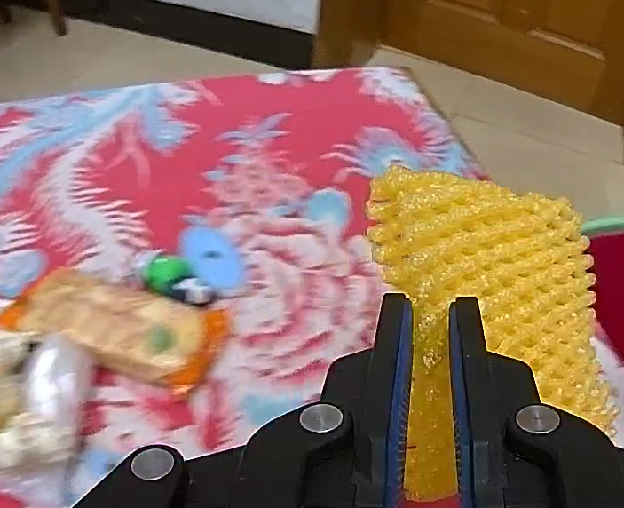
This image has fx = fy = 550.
**Question:** What depth would a depth sensor at the camera report for point (264, 444)? Use a full sentence.
**Answer:** The camera is separated from point (264, 444) by 3.0 in.

**Question:** Looking at this photo, would you say point (546, 171) is nearer to the camera than point (277, 56)?
**Answer:** yes

**Question:** How far away from the viewer does point (358, 87) sit? Use a full sentence.
**Answer:** The range from the camera to point (358, 87) is 16.6 in.

**Question:** Need to know how much deeper point (179, 207) is than point (472, 332). Use a full sentence.
**Answer:** Point (179, 207) is farther from the camera than point (472, 332) by 8.8 in.

**Question:** Checking: how far is point (540, 110) from my camera right now? Use a full sentence.
**Answer:** The estimated depth of point (540, 110) from the camera is 54.9 in.

**Question:** Determine the distance from point (472, 332) to point (264, 444). Use a full sentence.
**Answer:** The 3D distance between point (472, 332) and point (264, 444) comes to 1.8 in.

**Question:** Please give distance of point (179, 207) from point (540, 110). Use a full sentence.
**Answer:** Point (540, 110) lies at a distance from point (179, 207) of about 52.6 in.

